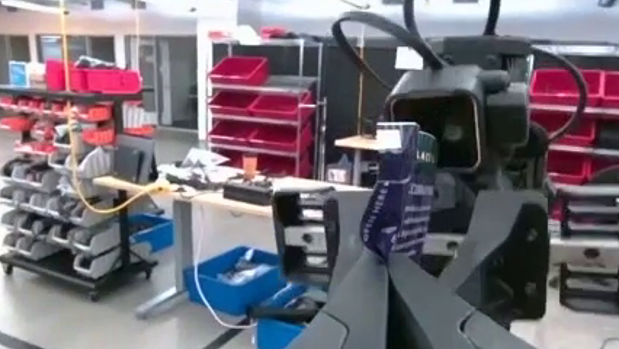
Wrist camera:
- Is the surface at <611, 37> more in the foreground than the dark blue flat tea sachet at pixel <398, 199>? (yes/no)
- No.
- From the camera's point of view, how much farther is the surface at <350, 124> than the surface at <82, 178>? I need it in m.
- I'd say 2.34 metres.
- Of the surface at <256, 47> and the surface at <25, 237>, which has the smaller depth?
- The surface at <25, 237> is the nearer one.
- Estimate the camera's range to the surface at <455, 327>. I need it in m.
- Somewhere near 0.07 metres.
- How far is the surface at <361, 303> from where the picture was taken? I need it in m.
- I'd say 0.08 metres.
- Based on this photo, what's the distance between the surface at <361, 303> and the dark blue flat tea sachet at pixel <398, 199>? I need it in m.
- I get 0.04 metres.
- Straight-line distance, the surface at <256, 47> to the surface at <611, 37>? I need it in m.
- About 3.57 metres apart.
